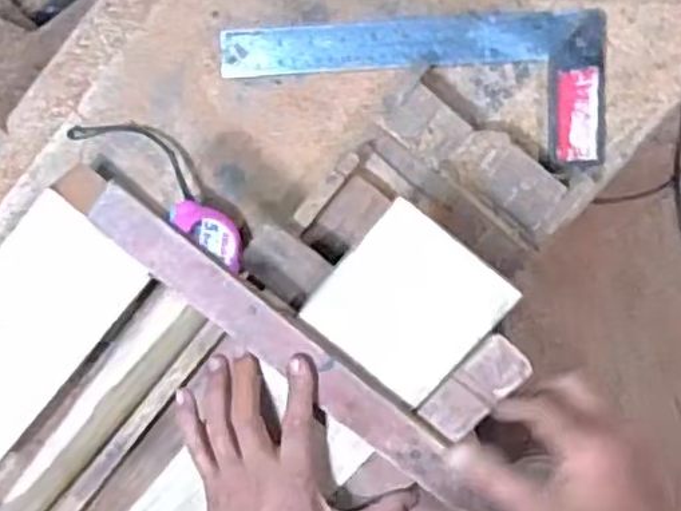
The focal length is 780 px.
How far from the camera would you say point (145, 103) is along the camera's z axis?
2.153 feet

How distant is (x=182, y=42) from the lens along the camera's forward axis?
0.65 meters

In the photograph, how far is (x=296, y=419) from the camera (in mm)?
527

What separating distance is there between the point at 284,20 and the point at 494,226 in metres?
0.24

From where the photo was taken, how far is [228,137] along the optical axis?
65.7cm

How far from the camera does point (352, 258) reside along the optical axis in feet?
1.75

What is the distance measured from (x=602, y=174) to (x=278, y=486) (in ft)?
1.19

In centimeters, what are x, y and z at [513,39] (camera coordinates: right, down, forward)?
(13.9, -17.2, 63.8)

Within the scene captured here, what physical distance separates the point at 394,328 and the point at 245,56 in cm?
26.5

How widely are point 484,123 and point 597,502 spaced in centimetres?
31.9

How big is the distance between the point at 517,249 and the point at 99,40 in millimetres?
386

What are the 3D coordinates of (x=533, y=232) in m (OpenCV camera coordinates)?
(0.153, -0.017, 0.620)

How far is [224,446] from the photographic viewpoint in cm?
53.6

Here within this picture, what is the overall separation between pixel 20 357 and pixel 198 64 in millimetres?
286

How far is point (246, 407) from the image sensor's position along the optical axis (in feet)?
1.75

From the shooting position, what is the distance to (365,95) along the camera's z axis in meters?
0.65

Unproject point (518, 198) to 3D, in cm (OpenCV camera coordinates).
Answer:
(14.0, -4.3, 61.5)

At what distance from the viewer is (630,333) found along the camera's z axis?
128.4 cm
